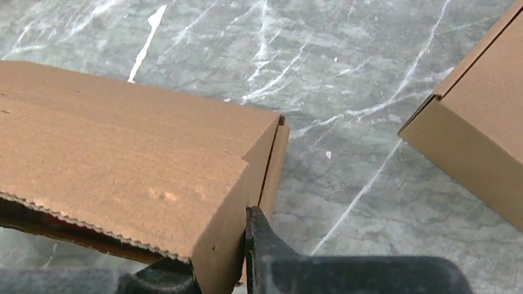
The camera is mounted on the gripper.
which way to nudge the arm for the box seen at (155, 171), left or right
(A) right
(B) left
(B)
